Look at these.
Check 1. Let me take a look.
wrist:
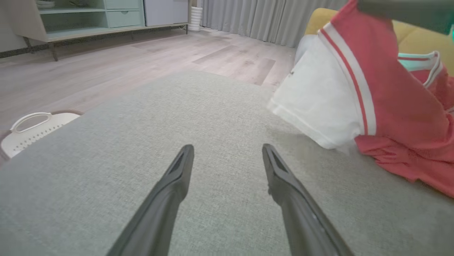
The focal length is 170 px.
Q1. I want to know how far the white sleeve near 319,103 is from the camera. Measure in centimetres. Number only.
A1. 23.2

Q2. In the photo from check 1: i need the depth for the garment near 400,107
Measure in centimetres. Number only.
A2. 19.0

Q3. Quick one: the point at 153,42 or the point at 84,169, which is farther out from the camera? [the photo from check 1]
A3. point at 153,42

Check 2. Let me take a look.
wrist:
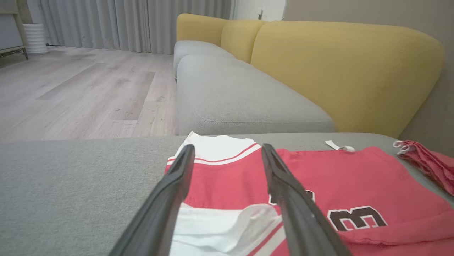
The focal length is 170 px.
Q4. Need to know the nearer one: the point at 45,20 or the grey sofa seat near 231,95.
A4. grey sofa seat near 231,95

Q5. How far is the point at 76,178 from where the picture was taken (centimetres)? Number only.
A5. 22.4

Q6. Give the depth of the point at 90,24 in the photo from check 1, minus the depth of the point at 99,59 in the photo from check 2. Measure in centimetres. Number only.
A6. -67.5

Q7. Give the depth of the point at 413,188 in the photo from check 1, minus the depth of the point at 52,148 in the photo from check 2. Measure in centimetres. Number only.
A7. -6.0

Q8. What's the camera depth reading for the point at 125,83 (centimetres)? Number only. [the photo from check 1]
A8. 114.3

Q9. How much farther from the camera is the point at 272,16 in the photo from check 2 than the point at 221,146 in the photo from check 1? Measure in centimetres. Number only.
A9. 150.5

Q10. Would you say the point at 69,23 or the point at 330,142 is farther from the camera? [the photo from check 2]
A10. point at 69,23

